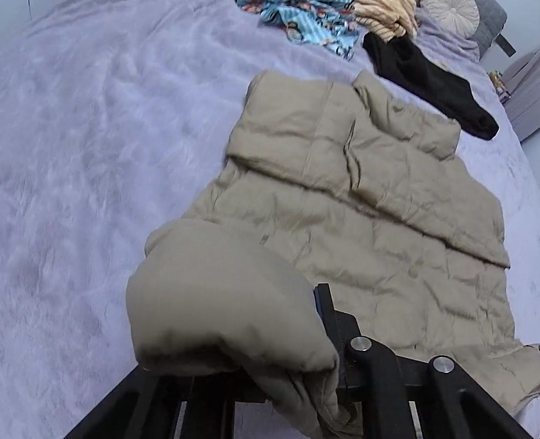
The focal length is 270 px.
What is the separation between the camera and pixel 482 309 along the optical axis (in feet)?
1.020

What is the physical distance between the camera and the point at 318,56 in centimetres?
45.8

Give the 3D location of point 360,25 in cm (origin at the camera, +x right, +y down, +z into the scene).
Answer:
(28.9, -66.6, 70.4)

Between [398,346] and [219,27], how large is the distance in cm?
61.9

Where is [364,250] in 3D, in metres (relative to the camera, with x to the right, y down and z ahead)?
(0.105, 0.035, 0.286)

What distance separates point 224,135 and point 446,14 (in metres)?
1.507

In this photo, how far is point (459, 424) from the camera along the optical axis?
0.036 m

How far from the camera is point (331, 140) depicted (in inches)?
13.08

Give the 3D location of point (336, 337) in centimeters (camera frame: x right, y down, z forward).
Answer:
(2.0, 3.7, 7.7)

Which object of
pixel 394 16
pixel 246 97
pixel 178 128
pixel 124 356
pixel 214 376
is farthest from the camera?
pixel 394 16

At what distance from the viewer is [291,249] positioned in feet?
0.869

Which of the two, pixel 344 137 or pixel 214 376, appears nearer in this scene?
pixel 214 376

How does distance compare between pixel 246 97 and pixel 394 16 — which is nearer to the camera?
pixel 246 97

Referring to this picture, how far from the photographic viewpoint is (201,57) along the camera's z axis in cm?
39.4

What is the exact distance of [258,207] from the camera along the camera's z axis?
27.9 cm

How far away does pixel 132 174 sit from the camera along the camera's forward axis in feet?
0.895

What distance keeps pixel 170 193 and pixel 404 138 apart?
14.94 inches

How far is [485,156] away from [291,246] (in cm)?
68.4

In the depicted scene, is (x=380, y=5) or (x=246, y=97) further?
(x=380, y=5)

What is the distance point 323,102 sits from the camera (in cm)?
35.1

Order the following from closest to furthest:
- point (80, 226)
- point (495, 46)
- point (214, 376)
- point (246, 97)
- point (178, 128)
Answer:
point (214, 376), point (80, 226), point (178, 128), point (246, 97), point (495, 46)

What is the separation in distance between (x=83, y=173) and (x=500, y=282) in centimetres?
65.4

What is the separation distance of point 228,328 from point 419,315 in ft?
0.971
